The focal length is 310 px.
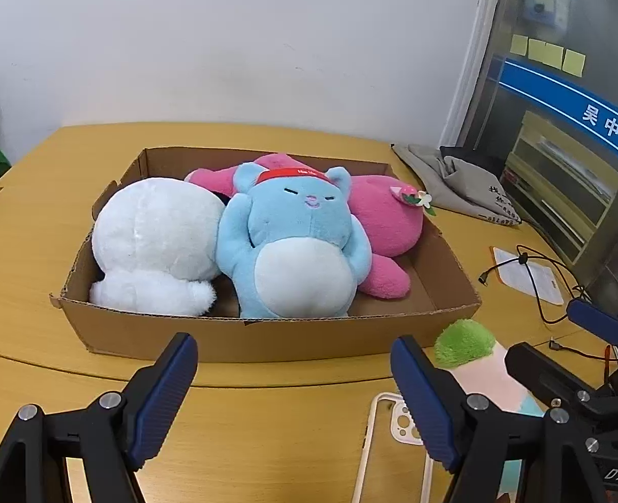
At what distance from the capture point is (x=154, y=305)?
0.25 meters

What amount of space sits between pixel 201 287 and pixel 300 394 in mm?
144

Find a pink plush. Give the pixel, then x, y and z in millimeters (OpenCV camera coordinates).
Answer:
(388, 220), at (105, -40, 401)

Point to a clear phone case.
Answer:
[393,454]

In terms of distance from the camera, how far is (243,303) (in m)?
0.30

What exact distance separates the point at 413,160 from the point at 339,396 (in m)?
0.69

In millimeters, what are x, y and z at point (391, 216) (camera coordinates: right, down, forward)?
(109, -46, 401)

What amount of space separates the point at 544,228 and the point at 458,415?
92.3cm

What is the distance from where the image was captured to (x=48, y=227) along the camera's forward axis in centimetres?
37.9

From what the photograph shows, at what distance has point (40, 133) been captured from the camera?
2.237 ft

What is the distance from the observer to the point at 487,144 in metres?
0.93

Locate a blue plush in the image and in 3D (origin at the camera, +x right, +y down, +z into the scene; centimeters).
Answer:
(297,246), at (-1.1, -0.5, 28.5)

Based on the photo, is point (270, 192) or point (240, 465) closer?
point (240, 465)

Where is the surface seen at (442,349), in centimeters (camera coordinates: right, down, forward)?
(12.1, 8.7, 25.2)

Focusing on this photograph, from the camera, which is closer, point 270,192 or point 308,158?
point 270,192

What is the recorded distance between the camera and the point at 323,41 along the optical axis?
723mm

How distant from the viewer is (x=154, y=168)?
0.47 metres

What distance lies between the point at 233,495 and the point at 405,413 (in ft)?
0.62

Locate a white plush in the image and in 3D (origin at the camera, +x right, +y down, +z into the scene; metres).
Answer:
(159, 235), at (-0.134, -0.014, 0.259)

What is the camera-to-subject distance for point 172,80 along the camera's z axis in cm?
71.6

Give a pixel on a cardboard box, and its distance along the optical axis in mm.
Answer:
(271, 337), 272 mm

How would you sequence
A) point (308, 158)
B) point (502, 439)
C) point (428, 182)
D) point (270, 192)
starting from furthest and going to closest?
point (428, 182)
point (308, 158)
point (270, 192)
point (502, 439)
